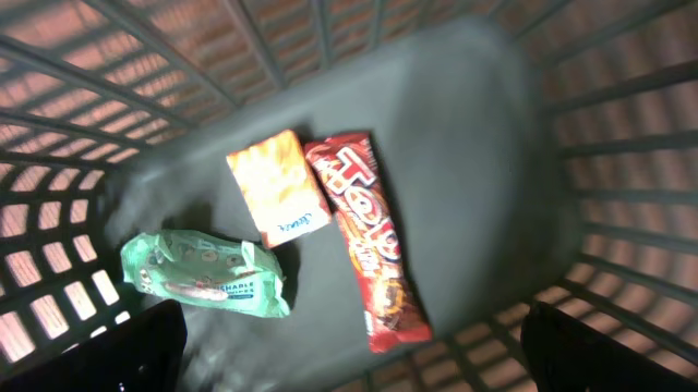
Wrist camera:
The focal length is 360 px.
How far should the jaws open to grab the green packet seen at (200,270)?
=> 5.0 cm
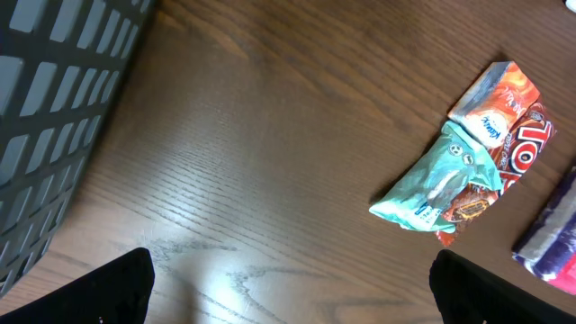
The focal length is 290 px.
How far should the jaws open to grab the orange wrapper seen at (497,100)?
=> 5.3 cm
